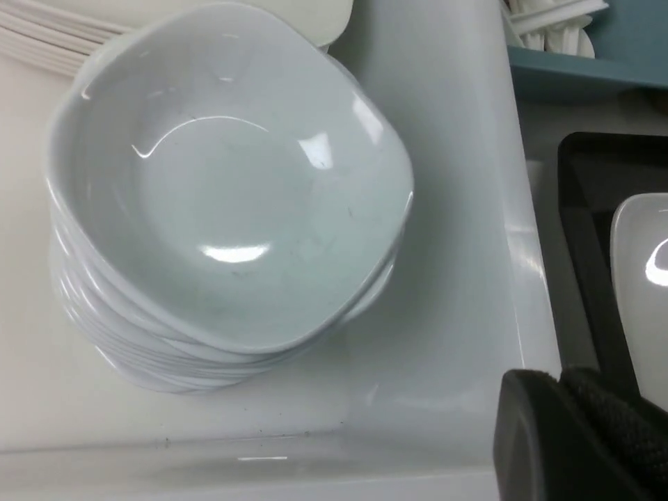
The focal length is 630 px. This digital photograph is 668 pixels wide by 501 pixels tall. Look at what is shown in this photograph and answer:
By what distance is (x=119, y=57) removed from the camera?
229 millimetres

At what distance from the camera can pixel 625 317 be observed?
1.484 ft

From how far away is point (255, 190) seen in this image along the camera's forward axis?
0.848 ft

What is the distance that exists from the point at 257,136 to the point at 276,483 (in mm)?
140

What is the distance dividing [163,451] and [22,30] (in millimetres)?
225

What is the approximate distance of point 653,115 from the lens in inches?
20.40

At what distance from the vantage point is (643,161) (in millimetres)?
503

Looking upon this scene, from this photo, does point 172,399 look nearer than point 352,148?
No

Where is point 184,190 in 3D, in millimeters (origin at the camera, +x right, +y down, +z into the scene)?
(-59, -24, 248)

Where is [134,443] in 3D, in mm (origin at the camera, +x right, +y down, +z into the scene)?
(-101, 98, 316)

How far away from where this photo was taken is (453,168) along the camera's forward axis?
304mm

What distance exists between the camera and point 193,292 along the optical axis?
0.756ft

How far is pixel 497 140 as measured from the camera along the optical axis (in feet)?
0.951

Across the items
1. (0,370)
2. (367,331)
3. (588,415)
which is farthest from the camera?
(367,331)

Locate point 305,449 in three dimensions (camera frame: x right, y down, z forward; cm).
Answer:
(-1.5, 10.4, 32.7)

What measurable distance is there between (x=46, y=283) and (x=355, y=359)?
0.571 ft

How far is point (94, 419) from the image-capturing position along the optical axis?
31.3cm

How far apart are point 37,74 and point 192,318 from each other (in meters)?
0.222

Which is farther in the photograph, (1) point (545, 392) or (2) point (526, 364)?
(2) point (526, 364)

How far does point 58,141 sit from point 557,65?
30.9 cm

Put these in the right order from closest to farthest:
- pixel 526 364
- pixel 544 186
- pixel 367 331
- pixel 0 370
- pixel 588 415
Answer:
pixel 588 415 < pixel 526 364 < pixel 0 370 < pixel 367 331 < pixel 544 186

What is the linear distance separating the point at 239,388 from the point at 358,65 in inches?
7.91

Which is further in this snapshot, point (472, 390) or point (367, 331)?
point (367, 331)
